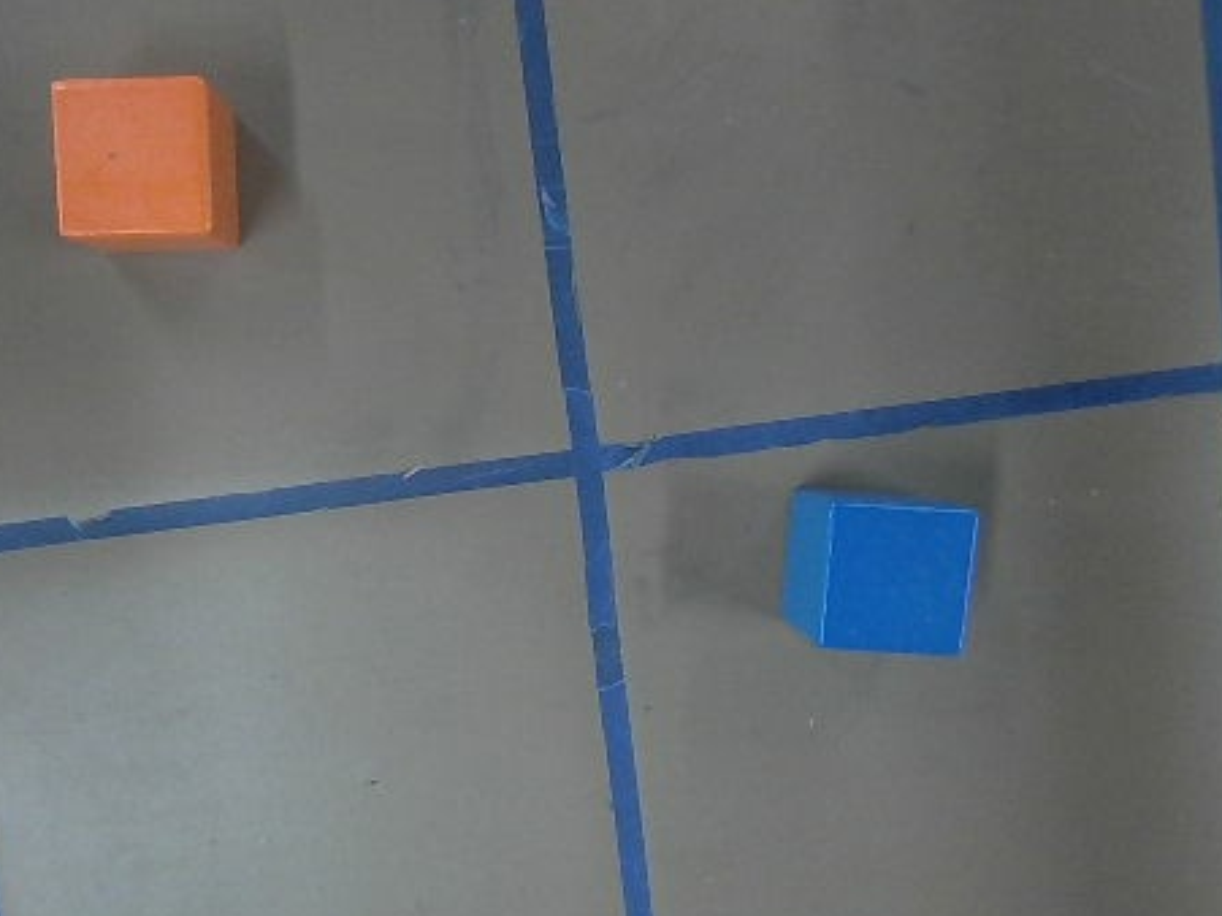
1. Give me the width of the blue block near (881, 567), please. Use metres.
0.062 m
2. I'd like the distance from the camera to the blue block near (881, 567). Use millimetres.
406 mm
